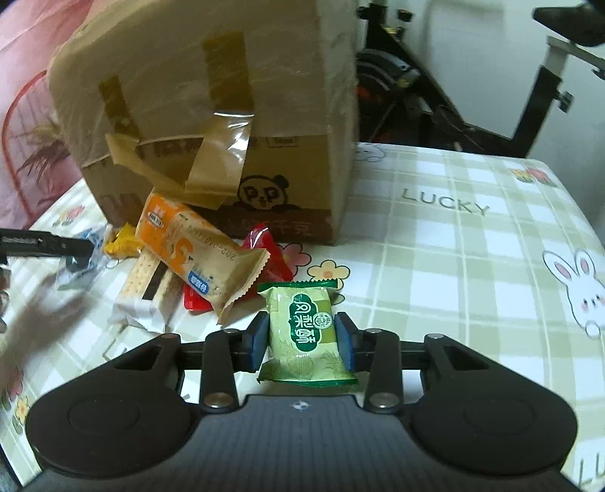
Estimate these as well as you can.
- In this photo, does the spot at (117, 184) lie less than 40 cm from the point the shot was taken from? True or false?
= true
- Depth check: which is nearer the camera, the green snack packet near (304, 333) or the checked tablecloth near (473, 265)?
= green snack packet
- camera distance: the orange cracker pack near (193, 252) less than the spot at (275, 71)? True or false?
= false
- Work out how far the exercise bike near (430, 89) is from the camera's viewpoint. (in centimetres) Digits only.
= 69.3
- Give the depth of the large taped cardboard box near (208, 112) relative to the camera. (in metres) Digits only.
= 0.167
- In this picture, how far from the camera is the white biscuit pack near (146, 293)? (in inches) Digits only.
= 7.5
